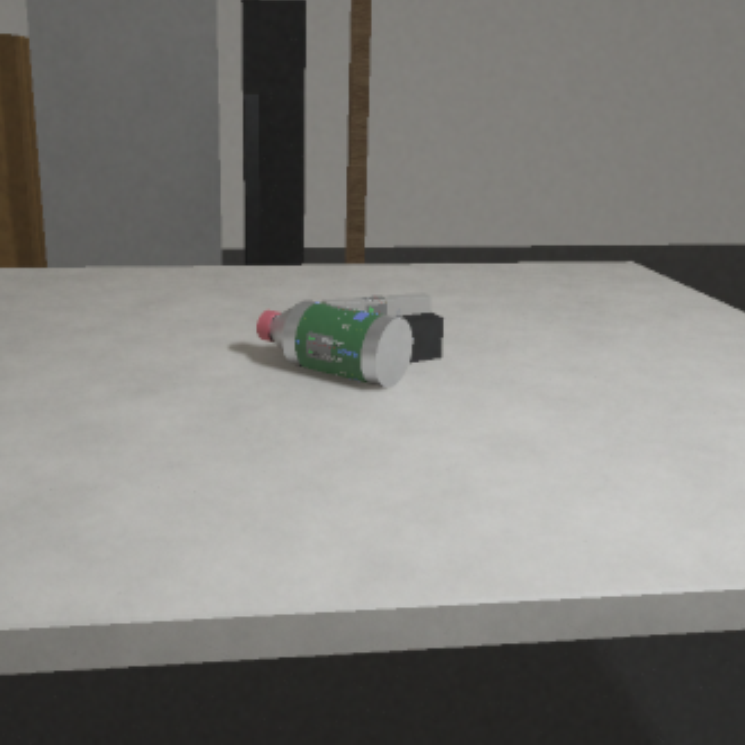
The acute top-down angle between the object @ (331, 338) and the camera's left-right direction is 33 degrees.
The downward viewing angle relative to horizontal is 19 degrees.
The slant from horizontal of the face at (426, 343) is 90 degrees.
